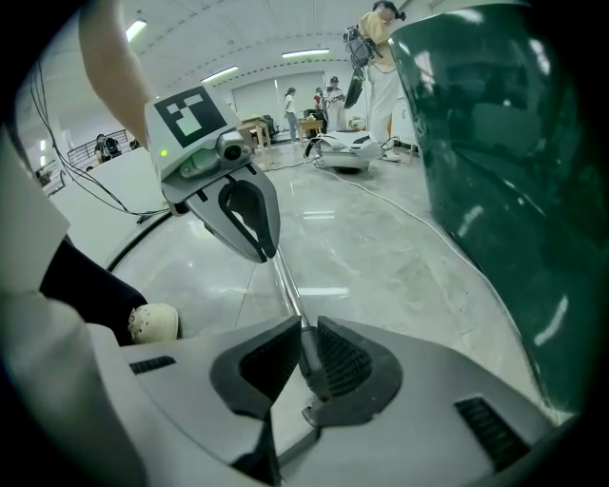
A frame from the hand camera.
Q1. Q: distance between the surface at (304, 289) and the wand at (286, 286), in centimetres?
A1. 3.8

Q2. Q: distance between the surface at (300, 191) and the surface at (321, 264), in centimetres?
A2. 45.1

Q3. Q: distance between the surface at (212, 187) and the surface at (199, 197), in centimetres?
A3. 1.7

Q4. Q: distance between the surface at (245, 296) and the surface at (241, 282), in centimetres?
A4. 3.9

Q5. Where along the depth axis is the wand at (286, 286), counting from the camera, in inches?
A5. 11.1

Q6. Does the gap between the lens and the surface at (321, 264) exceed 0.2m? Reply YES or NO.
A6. YES.

